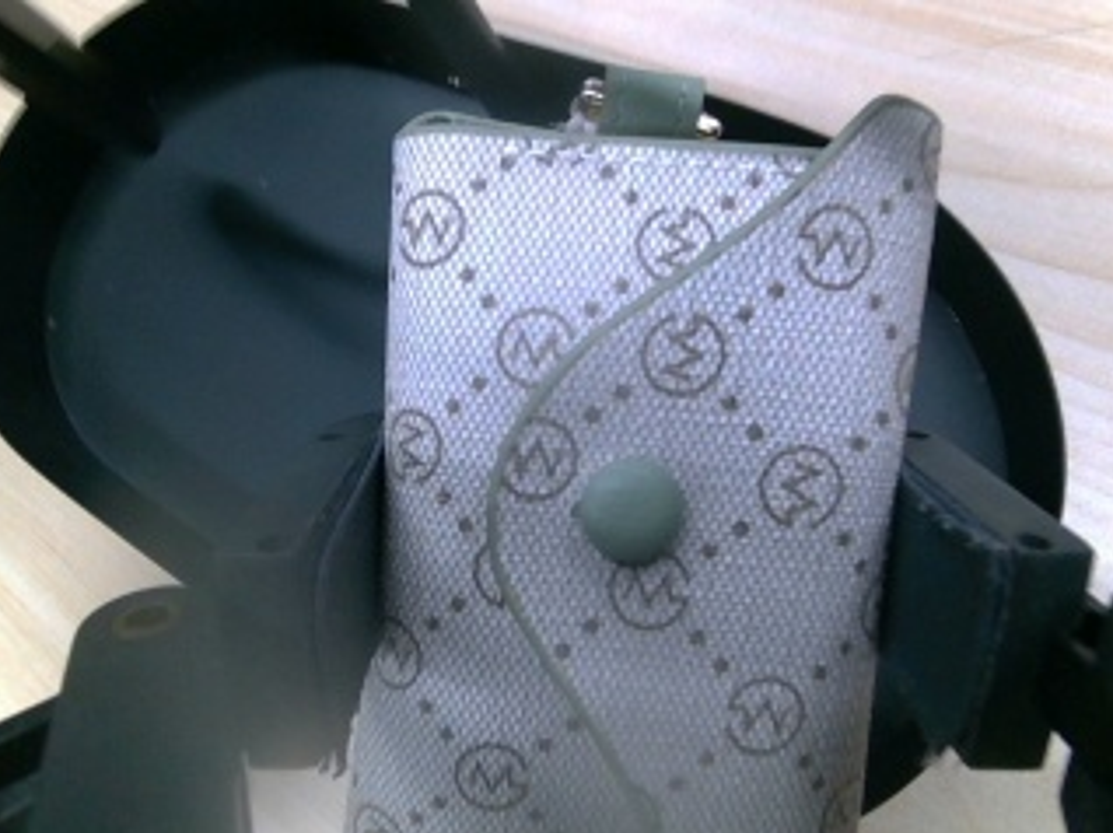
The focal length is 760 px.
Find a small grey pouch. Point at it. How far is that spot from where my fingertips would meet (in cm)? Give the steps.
Where the fingertips would meet: at (604, 463), depth ~ 11.2 cm
Small grey pouch: at (645, 488), depth ~ 6.6 cm
Forward = object depth - fingertip depth = 6.6 - 11.2 = -4.6 cm
Right of the fingertips ~ 0.0 cm
Down from the fingertips ~ -0.1 cm
Total distance = sqrt(forward**2 + right**2 + down**2) = sqrt((-4.6)**2 + 0.0**2 + (-0.1)**2) = 4.6 cm
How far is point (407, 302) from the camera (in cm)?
7.4
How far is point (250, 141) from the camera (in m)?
0.240
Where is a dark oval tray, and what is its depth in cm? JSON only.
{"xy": [134, 334], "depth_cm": 23.8}
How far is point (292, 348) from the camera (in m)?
0.218
